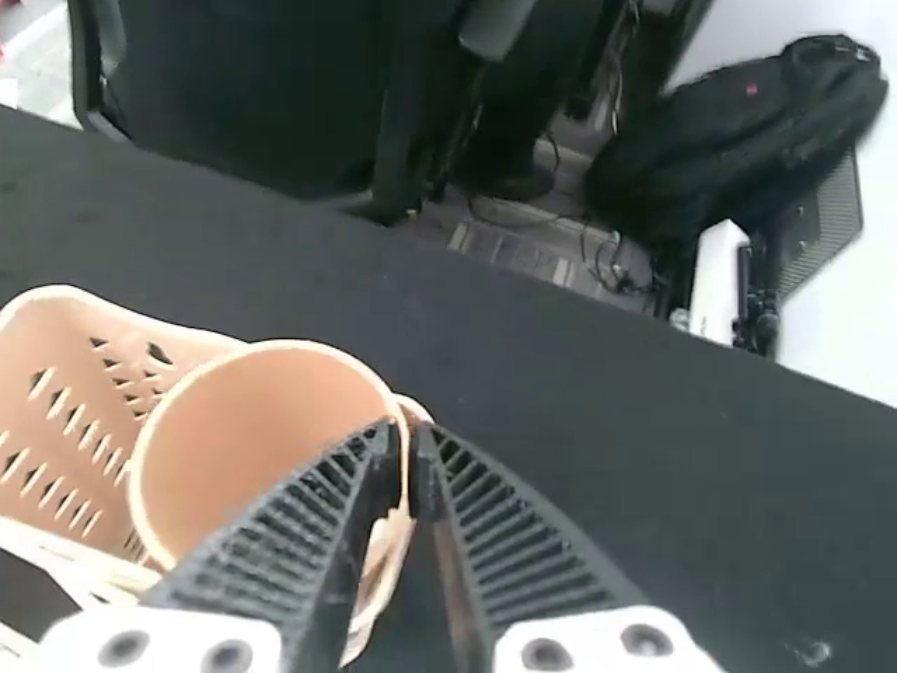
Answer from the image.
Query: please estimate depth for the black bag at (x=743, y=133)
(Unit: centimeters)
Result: 107.2 centimeters
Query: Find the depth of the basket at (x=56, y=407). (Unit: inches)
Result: 9.0 inches
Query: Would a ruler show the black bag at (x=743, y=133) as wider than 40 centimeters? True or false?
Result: false
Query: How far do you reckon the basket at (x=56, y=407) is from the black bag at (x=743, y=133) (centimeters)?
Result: 110.9 centimeters
